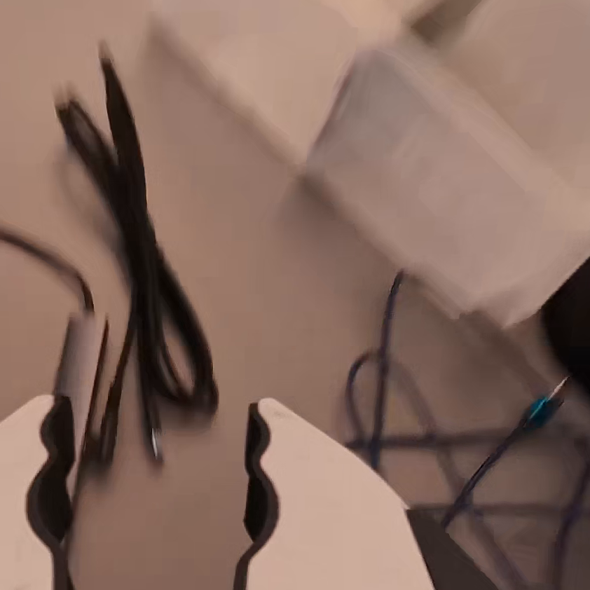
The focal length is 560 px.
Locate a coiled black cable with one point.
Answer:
(149, 278)

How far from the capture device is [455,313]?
38.2 cm

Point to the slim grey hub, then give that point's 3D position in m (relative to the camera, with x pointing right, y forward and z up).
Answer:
[76, 359], at (-0.109, 0.271, -0.032)

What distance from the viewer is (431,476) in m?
0.327

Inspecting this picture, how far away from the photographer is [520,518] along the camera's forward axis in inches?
13.24

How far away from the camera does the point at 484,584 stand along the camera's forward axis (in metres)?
0.079

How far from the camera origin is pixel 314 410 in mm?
318

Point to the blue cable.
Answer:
[472,467]

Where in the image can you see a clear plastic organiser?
(436, 23)

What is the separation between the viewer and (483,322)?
15.24 inches

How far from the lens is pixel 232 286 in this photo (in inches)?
13.15
